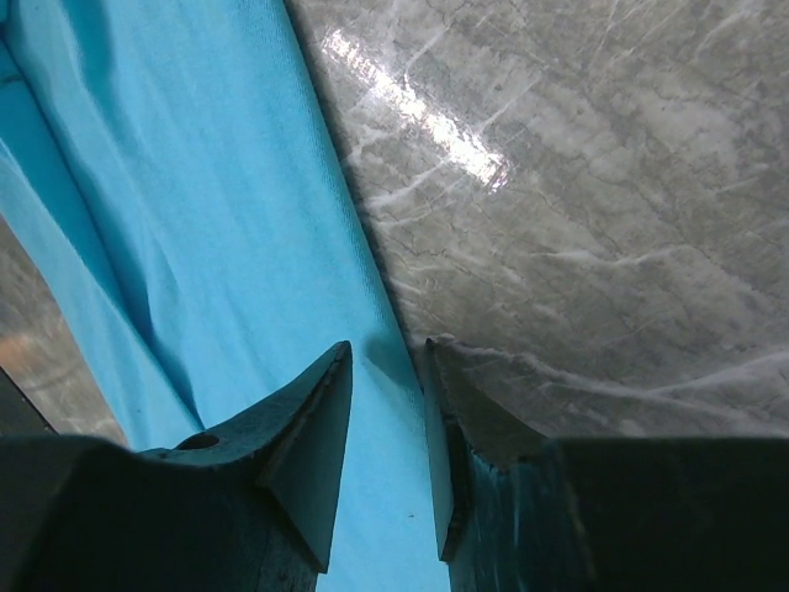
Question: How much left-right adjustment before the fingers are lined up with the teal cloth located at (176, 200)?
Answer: Left 8.1cm.

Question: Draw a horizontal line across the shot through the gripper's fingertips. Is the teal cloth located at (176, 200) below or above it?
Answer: Above.

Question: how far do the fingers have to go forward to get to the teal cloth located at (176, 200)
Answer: About 6.1cm.

